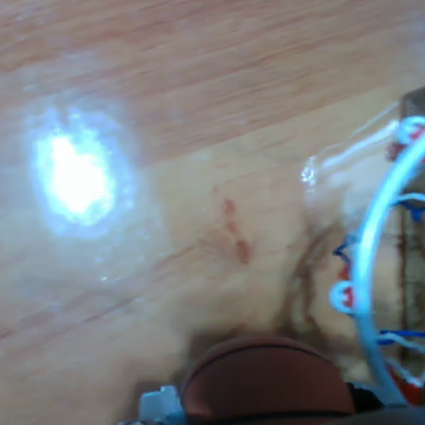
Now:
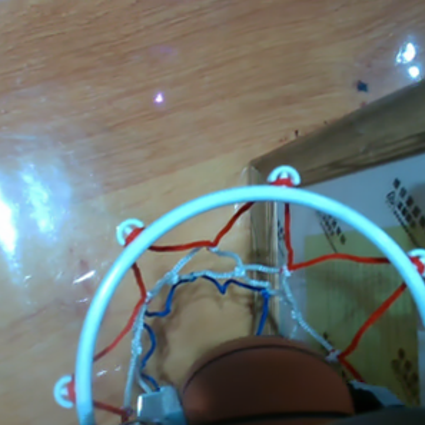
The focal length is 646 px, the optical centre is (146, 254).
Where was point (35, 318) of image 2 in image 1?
[181, 258]
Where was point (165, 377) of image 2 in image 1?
[313, 319]
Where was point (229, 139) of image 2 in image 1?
[381, 73]
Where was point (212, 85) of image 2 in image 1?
[364, 16]
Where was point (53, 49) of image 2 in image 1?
out of view
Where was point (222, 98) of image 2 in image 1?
[374, 29]
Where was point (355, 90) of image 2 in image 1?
out of view
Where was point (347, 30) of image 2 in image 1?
out of view
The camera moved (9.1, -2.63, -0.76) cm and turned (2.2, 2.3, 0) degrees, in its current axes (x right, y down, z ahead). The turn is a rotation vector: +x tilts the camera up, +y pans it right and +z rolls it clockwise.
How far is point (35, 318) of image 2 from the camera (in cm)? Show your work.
In image 1: (181, 258)
Lens distortion: small
With the camera's turn undone = (181, 258) rotated by (-2.2, -2.3, 0) degrees = (155, 283)
Parallax in x = 155 − 35 = 120 px
Pixels from centre = 155 − 146 = 9 px
Depth = (focal length × move right − pixels from centre × move ahead) / parallax = (646 × 9.1 − 9 × (-0.76)) / 120 = (5878.6 − (-6.84)) / 120 = 5885.44 / 120 = 49.0 cm
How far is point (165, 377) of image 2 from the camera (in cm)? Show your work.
In image 1: (313, 319)
Lens distortion: small
With the camera's turn undone = (313, 319) rotated by (-2.2, -2.3, 0) degrees = (286, 343)
Parallax in x = 286 − 165 = 121 px
Pixels from centre = 286 − 146 = 140 px
Depth = (focal length × move right − pixels from centre × move ahead) / parallax = (646 × 9.1 − 140 × (-0.76)) / 121 = (5878.6 − (-106.4)) / 121 = 5985 / 121 = 49.5 cm
